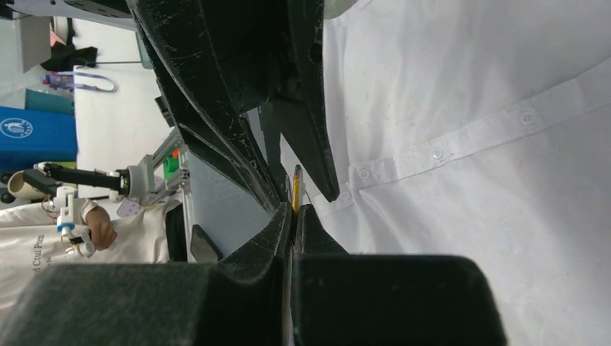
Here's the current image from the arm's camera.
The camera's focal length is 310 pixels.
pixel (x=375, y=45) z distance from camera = 372 mm
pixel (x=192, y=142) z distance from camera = 177 mm
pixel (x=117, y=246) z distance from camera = 1081 mm
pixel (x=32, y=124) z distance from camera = 2105 mm
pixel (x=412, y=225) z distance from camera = 322 mm
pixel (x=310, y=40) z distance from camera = 143 mm
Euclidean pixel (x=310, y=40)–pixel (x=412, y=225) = 238 mm
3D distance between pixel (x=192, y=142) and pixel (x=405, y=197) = 238 mm
